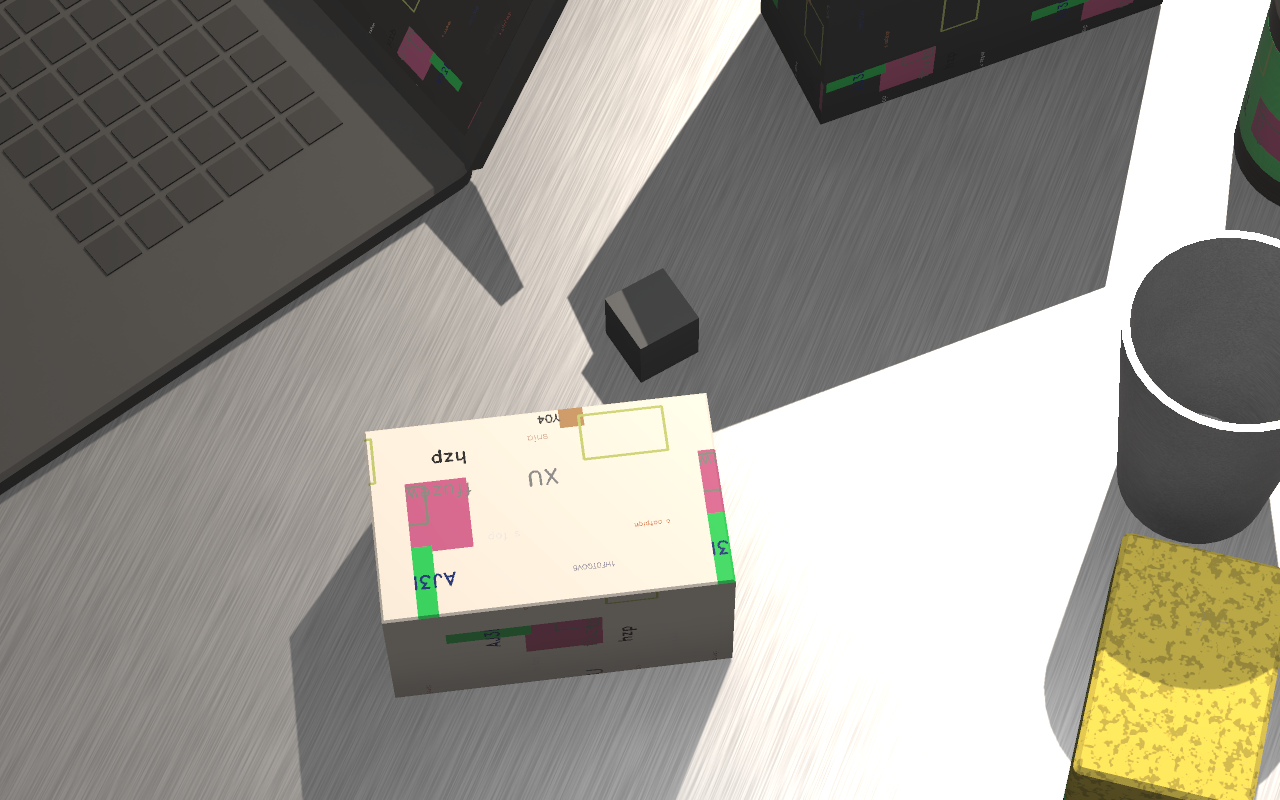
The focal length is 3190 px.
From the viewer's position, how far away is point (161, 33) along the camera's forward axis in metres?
1.274

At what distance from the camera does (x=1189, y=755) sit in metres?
1.096

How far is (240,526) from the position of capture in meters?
1.182

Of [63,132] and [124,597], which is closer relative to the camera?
[124,597]

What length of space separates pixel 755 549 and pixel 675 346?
8.5 cm

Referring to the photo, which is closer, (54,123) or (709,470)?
(709,470)

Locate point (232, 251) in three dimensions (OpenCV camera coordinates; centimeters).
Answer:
(-15.6, -5.7, 122.5)

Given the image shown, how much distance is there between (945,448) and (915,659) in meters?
0.088

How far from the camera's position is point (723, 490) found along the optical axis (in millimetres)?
1187

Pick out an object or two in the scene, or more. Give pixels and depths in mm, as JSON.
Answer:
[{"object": "cup", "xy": [1212, 370], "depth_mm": 1175}, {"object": "block", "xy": [652, 325], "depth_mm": 1192}]

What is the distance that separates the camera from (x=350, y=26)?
4.169ft

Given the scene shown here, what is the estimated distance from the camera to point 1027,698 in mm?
1146

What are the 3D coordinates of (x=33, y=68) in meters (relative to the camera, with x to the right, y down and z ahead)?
(-0.240, -0.131, 1.266)

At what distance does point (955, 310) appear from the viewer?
1.224m

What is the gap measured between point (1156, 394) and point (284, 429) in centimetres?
33.1

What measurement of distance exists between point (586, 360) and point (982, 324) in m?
0.152

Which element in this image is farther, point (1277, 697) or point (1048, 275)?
point (1048, 275)

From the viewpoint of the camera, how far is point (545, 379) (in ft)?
3.973
